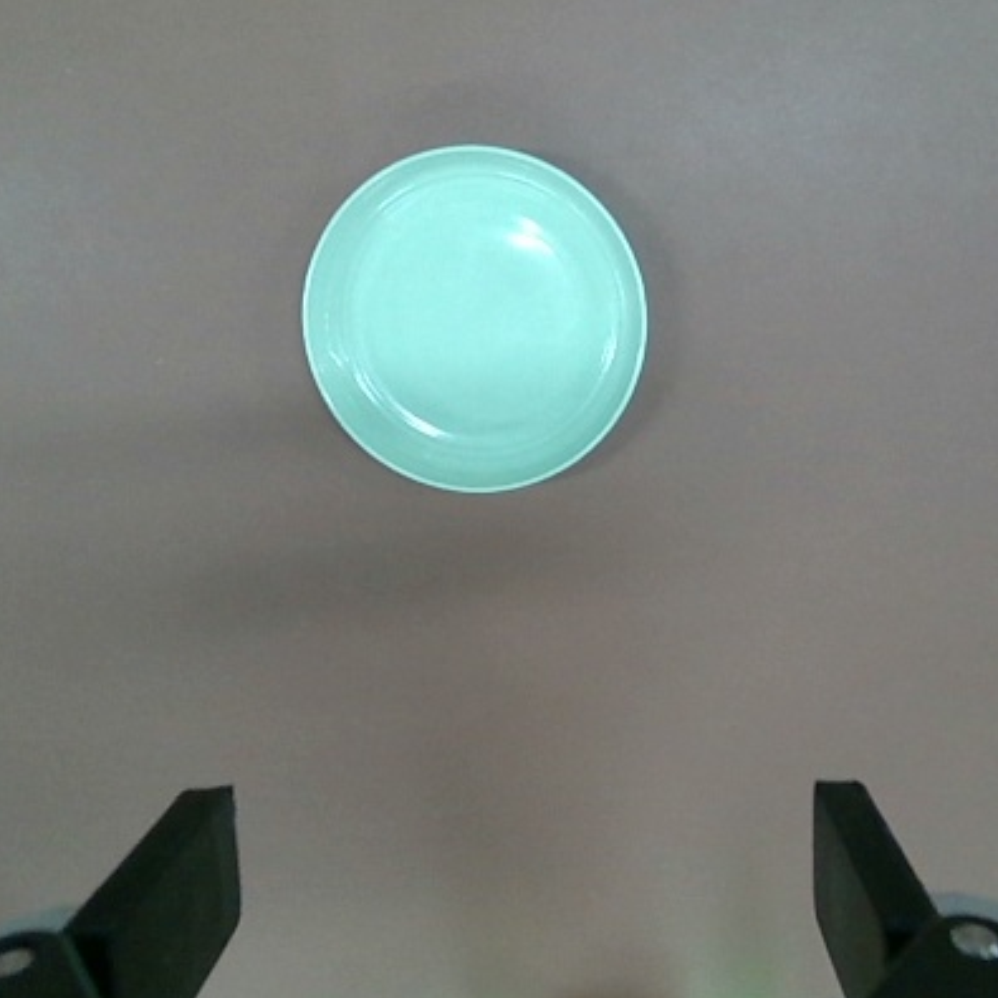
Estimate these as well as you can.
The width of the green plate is 0.197 m.
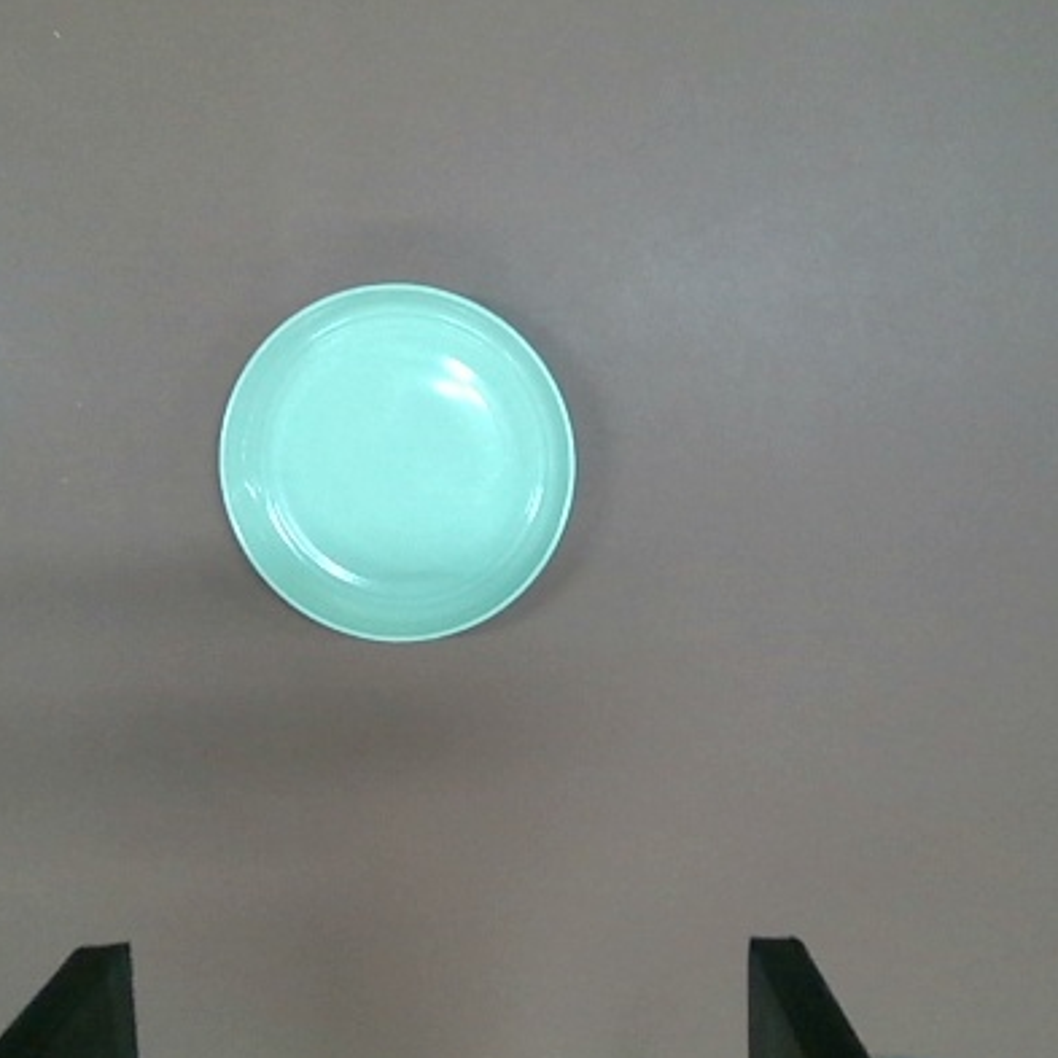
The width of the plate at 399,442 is 0.199 m.
